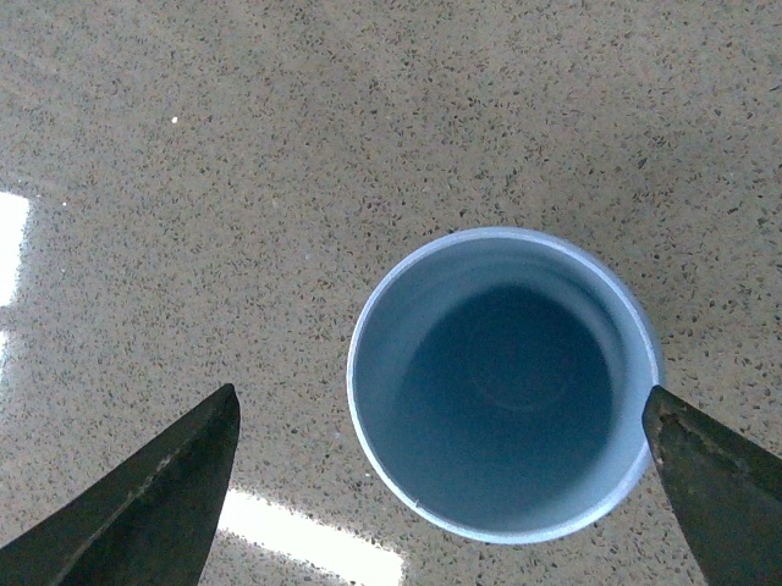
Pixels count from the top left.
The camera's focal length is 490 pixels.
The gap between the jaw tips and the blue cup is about 0.125 m.
